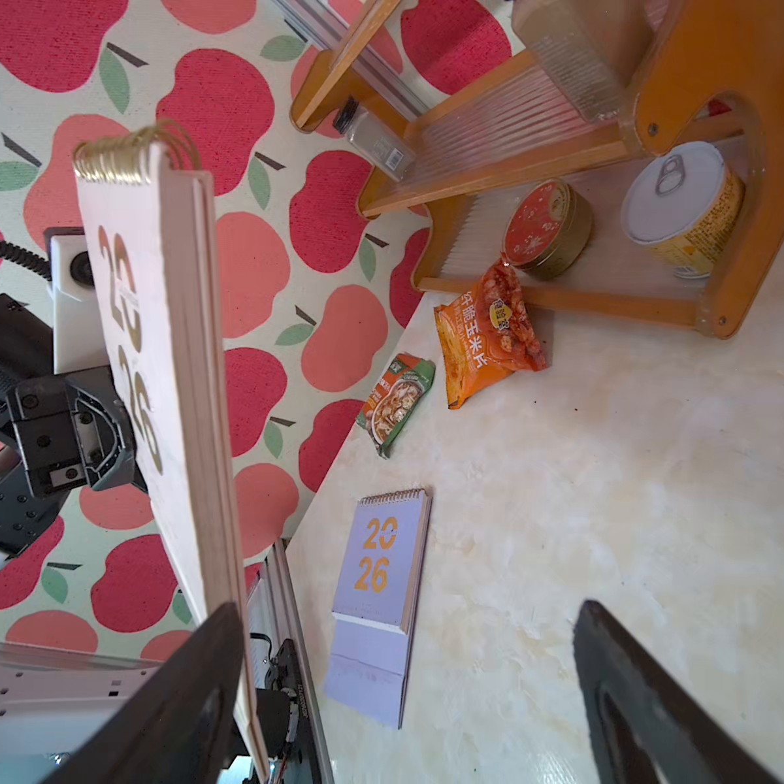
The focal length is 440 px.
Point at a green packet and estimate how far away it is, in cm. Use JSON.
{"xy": [407, 379], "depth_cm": 65.1}
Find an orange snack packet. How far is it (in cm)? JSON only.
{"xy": [489, 341], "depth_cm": 47.0}
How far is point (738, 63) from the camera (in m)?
0.26
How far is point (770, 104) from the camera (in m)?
0.28
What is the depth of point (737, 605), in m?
0.26
